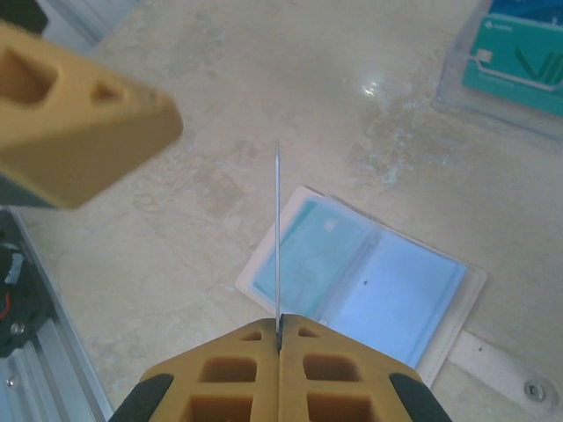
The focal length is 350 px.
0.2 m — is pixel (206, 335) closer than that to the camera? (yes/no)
no

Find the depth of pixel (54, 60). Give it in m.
Maybe 0.069 m.

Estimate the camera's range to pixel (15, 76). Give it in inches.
Its depth is about 2.7 in.

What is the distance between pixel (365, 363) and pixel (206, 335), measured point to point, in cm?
It comes to 24.9 cm.

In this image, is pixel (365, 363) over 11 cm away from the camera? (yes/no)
no

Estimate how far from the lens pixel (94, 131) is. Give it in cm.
7.0 cm, roughly.

